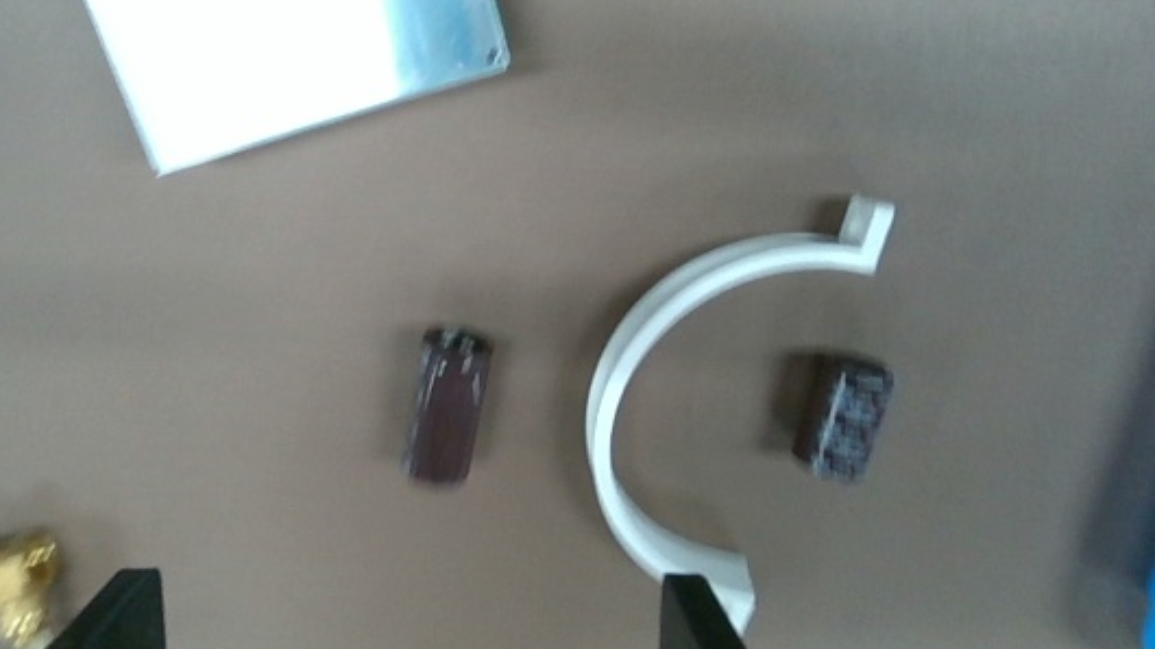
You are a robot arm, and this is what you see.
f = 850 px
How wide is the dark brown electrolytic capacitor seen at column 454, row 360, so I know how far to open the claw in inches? Around 1.0in
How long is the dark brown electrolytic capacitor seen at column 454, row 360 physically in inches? Around 2.5in
